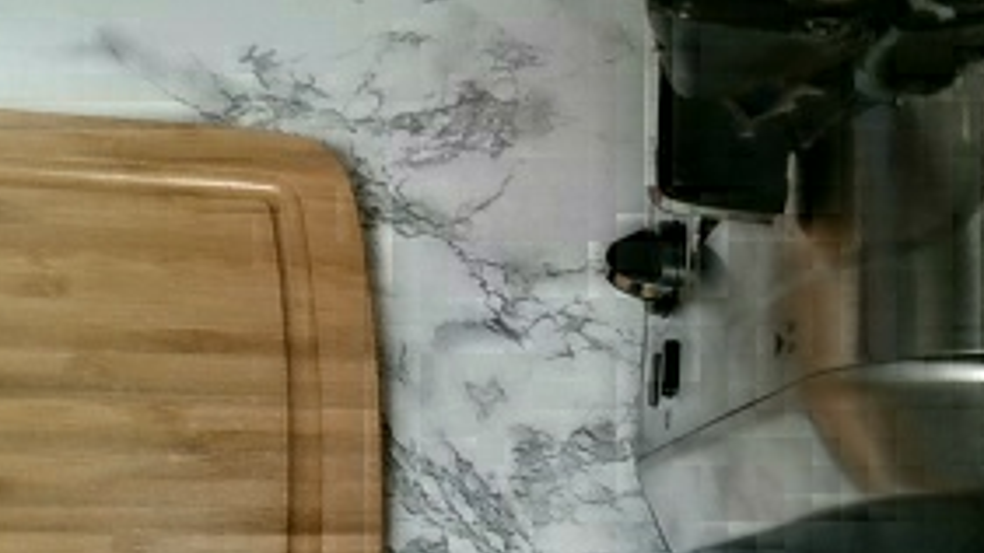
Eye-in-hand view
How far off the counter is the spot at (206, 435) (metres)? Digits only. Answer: 0.018
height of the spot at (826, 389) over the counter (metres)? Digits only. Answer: 0.152
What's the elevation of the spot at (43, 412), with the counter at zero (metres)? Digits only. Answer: 0.019
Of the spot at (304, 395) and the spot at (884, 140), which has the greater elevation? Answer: spot at (884, 140)
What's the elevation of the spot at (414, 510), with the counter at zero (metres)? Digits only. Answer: 0.000
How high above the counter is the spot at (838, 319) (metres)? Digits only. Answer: 0.158
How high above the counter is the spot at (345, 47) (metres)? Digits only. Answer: 0.000
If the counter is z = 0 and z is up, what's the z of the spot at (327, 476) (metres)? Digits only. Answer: 0.017
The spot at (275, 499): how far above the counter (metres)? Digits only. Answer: 0.018
